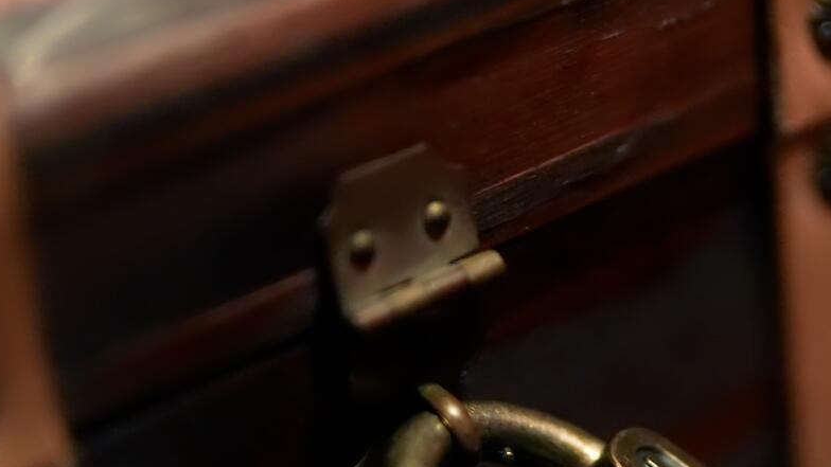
the hinge plate @ <401, 237> camera distance	25.2 centimeters
